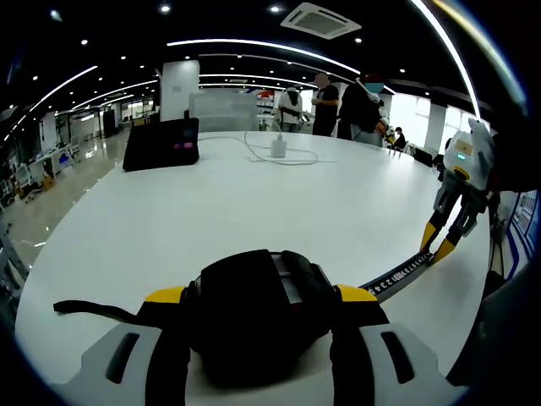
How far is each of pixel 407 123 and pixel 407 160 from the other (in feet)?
15.713

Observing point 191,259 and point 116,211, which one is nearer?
point 191,259

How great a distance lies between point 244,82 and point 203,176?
616.5 centimetres

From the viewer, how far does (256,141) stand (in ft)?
2.499

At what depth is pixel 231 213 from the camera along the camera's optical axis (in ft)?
0.867

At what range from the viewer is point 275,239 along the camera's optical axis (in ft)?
0.729

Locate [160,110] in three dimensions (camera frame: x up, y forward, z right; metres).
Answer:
(2.480, 3.561, -2.758)

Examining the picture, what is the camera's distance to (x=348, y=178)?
455mm

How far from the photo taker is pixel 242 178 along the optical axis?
386 mm

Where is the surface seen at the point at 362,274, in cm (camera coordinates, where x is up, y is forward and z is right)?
(-7.9, 17.6, 11.1)

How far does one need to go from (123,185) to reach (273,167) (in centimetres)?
38.5

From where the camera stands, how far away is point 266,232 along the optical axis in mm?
234

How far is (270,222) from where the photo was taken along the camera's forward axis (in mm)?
255

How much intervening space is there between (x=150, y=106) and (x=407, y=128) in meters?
7.816

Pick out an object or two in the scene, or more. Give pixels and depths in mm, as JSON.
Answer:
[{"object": "case", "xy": [258, 326], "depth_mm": 60}]

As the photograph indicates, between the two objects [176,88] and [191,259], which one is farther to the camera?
[176,88]

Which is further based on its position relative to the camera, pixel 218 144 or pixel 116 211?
pixel 218 144

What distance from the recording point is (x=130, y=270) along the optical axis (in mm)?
147
